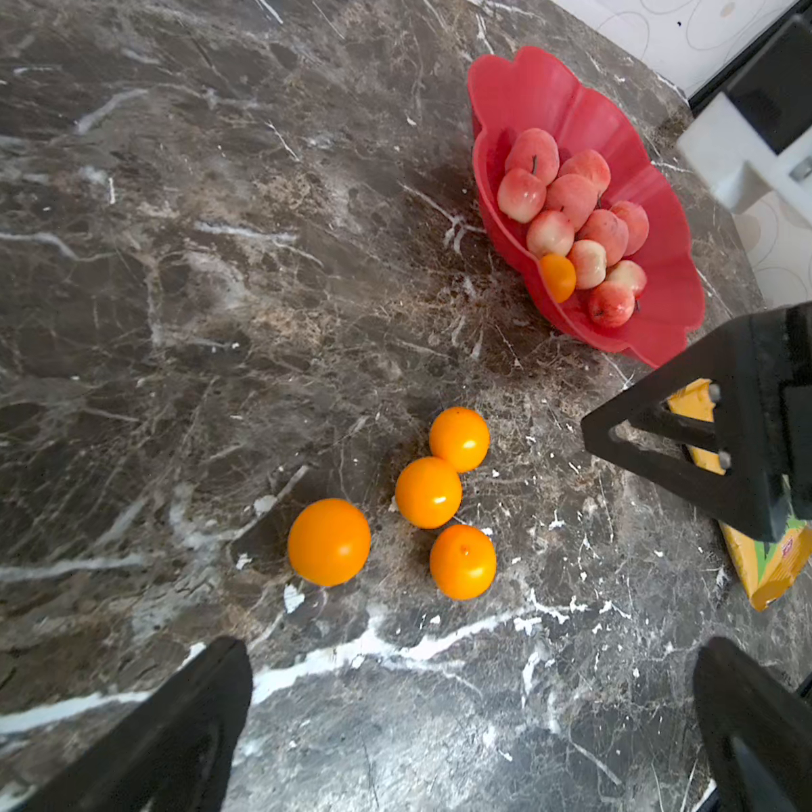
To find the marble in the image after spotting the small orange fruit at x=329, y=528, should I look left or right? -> Left
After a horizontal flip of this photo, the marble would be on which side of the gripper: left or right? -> Right
